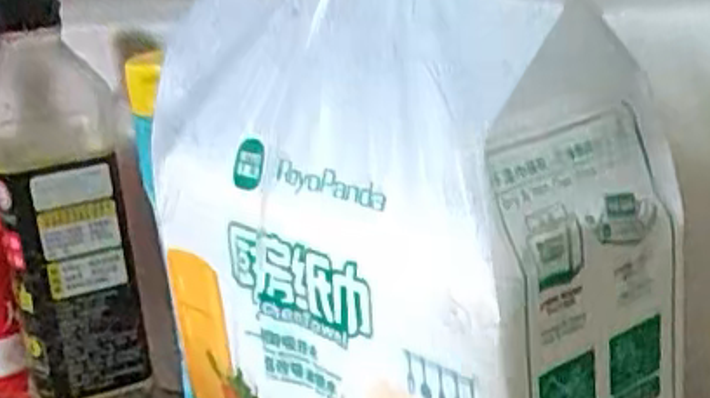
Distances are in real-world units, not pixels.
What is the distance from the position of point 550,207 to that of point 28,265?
32.7 centimetres

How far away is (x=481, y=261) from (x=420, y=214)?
4.0 cm

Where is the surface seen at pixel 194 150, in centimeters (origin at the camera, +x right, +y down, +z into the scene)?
(-6.3, -1.9, 38.7)

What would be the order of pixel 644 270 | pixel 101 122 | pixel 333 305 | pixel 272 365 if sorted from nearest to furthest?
pixel 644 270, pixel 333 305, pixel 272 365, pixel 101 122

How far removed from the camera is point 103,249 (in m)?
0.513

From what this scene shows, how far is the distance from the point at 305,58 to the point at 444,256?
0.123 meters

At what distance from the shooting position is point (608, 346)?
28.0 cm

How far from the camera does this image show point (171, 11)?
1.509 ft

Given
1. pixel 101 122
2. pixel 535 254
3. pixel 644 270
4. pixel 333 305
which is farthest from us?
pixel 101 122

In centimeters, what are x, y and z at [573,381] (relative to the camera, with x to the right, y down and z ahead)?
(6.1, 5.1, 27.4)

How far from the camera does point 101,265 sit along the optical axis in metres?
0.515

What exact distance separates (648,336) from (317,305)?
10.4 centimetres

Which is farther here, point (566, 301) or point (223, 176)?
point (223, 176)

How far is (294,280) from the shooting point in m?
0.328

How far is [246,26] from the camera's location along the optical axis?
0.383 metres

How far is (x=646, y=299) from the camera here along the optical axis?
0.930ft

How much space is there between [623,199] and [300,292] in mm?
111

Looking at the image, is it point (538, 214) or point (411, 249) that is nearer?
point (538, 214)

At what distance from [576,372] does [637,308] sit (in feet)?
0.089

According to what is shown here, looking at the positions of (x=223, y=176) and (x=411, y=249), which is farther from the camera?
(x=223, y=176)

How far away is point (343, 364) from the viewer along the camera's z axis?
0.318m

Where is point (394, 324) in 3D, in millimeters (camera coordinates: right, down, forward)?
(12, 37, 290)

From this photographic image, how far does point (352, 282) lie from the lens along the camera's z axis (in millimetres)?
302
